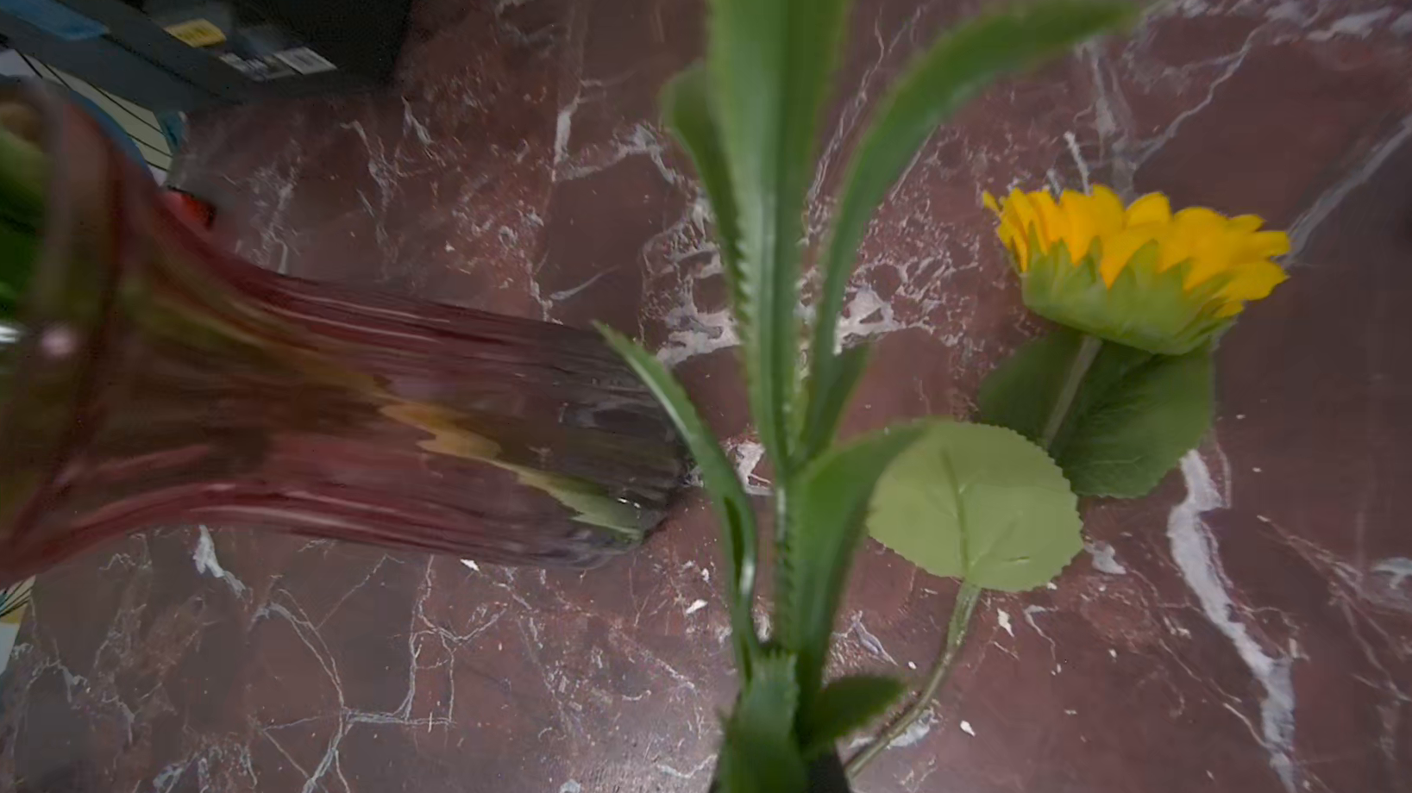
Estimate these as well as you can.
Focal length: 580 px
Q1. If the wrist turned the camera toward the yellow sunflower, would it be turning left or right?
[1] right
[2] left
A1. 1

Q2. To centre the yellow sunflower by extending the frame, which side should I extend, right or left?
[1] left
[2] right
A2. 2

